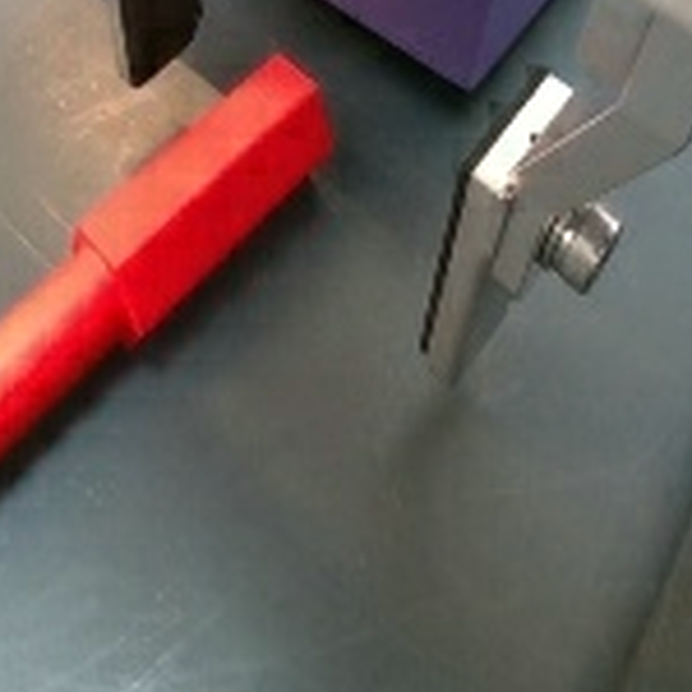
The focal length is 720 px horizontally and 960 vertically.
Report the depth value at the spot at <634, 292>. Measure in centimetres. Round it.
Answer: 16 cm
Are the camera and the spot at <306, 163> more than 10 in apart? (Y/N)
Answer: N
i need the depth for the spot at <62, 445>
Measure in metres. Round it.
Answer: 0.13 m
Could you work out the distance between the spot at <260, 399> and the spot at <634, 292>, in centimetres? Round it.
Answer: 8 cm
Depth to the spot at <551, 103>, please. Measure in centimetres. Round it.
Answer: 12 cm
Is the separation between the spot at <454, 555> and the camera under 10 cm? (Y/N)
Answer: N
